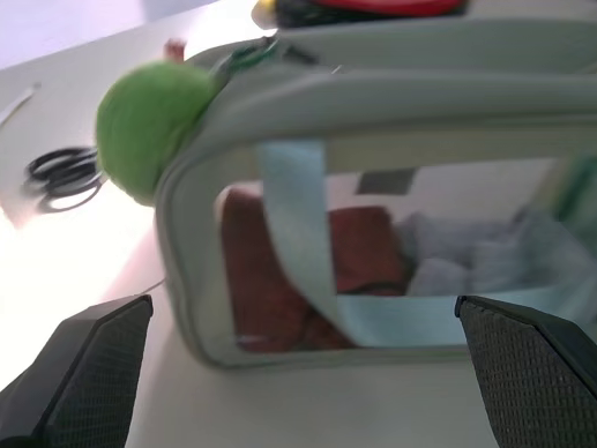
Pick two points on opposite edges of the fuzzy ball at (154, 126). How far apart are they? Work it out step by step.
Actual span ≈ 3.4 cm
Edge pixels: (104, 97), (183, 143)
Span in the image = √((183 − 104)² + (143 − 97)²) = 91 px
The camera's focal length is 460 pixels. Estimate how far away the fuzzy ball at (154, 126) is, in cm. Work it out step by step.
Depth = focal length × actual span / span in the image = 460 × 3.4 / 91 = 17.2 cm
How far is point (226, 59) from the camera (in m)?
0.19
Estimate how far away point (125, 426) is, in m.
0.09
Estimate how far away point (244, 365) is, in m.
0.26
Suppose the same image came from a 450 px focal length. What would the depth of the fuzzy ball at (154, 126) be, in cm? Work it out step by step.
Depth = focal length × actual span / span in the image = 450 × 3.4 / 91 = 16.8 cm
